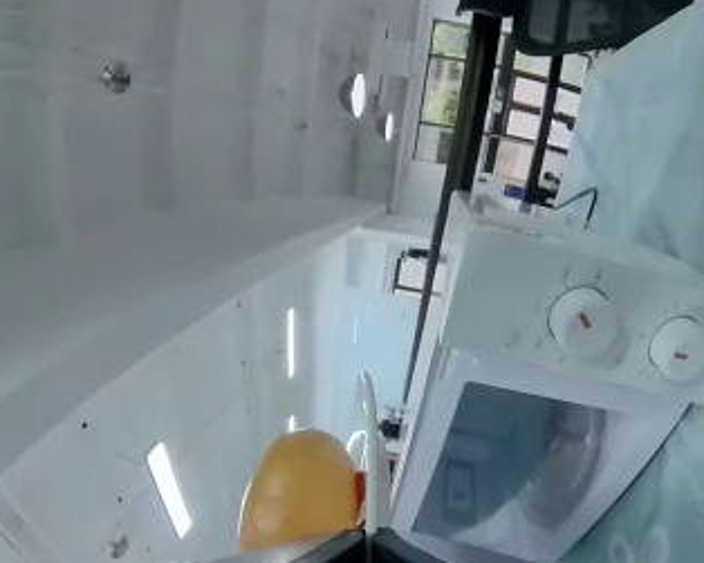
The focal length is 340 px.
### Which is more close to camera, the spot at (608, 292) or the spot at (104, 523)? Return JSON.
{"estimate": "spot at (608, 292)"}

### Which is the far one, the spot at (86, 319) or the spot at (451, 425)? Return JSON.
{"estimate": "spot at (86, 319)"}

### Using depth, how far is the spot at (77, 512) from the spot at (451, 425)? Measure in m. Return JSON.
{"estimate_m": 3.70}

